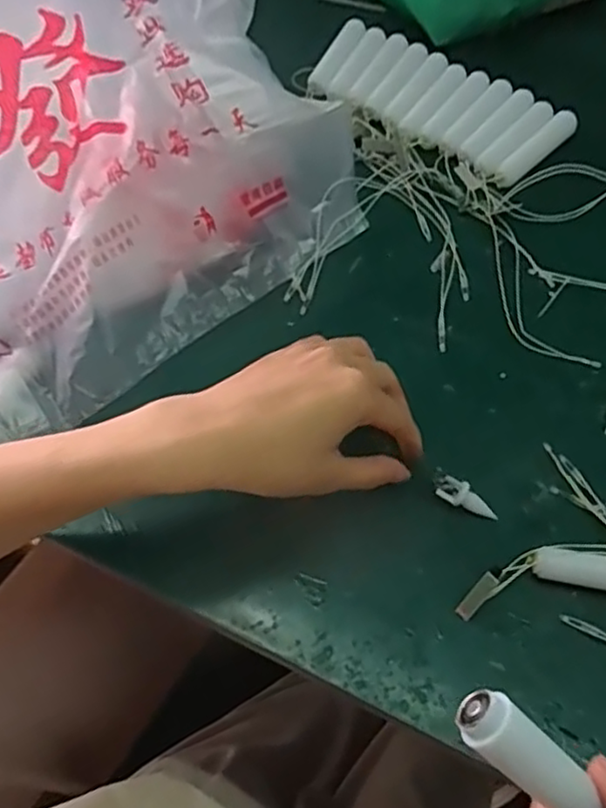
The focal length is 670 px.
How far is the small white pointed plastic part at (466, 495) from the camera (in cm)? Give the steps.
Edge pixels: (434, 490), (497, 516)
Physical size ≈ 3.8 cm
Size in pixels = √((497 - 434)² + (516 - 490)²) = 68 px
Distance from the camera = focal length · physical size / size in pixels = 670 · 3.8 / 68 = 37.4 cm
